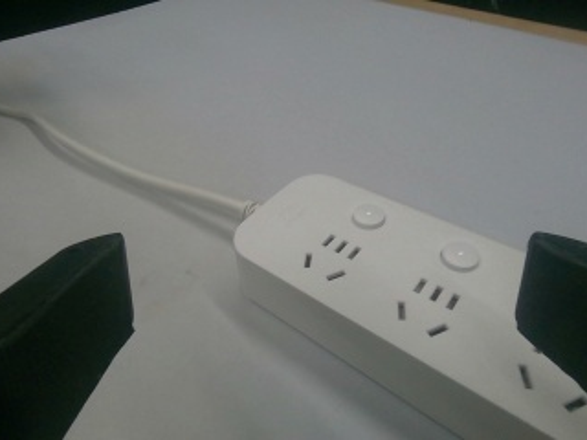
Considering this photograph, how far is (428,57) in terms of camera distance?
37.8 cm

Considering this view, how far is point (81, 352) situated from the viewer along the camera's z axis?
0.226 feet

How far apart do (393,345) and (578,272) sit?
0.227ft

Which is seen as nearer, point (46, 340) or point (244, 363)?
point (46, 340)

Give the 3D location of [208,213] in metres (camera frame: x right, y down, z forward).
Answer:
(-0.050, -0.004, 0.231)

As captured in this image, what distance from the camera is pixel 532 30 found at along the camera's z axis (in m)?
0.42

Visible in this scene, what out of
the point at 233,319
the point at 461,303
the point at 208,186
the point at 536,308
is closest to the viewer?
the point at 536,308

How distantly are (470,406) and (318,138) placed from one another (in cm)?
20.1

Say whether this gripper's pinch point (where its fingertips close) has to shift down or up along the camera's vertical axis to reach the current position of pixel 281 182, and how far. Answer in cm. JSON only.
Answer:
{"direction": "up", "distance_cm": 3.0}

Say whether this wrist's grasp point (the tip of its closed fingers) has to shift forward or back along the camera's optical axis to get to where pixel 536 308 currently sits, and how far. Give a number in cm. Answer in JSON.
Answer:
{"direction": "back", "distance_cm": 2.8}

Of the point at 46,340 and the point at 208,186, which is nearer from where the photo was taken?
the point at 46,340

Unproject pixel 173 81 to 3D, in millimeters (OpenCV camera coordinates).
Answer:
(-114, -131, 372)

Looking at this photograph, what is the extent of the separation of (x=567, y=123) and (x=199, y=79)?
11.81 inches

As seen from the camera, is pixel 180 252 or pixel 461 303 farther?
pixel 180 252

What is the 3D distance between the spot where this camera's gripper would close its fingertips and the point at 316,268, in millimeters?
48

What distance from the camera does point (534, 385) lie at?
0.12 meters

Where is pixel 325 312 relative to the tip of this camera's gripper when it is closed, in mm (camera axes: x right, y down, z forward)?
(7, 28, 36)

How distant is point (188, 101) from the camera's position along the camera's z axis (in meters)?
0.34

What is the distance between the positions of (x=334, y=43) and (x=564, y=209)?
290mm

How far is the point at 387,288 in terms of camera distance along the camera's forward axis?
0.491 ft

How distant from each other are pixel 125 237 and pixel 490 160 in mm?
226

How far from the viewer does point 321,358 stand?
0.534 ft

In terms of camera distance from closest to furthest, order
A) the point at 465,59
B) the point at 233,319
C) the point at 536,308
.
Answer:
1. the point at 536,308
2. the point at 233,319
3. the point at 465,59

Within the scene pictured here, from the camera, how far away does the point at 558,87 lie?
12.56 inches

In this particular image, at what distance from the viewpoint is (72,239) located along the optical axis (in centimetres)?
22.0

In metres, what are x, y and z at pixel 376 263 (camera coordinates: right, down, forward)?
(0.033, 0.017, 0.158)

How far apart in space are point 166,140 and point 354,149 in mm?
139
